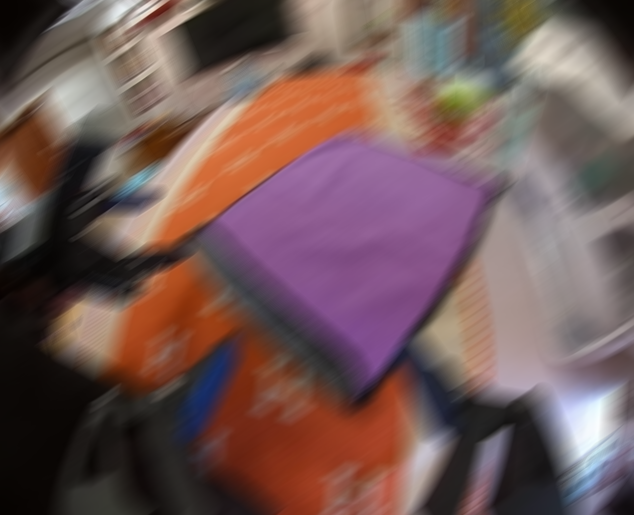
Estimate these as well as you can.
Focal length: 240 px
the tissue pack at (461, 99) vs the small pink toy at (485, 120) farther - the tissue pack
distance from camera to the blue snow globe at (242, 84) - 61.7 cm
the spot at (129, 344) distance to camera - 24.3 cm
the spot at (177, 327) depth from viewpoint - 24.5 cm
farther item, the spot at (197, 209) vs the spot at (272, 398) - the spot at (197, 209)
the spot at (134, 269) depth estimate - 14.8 cm
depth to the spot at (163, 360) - 22.5 cm
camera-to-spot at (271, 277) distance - 25.3 cm
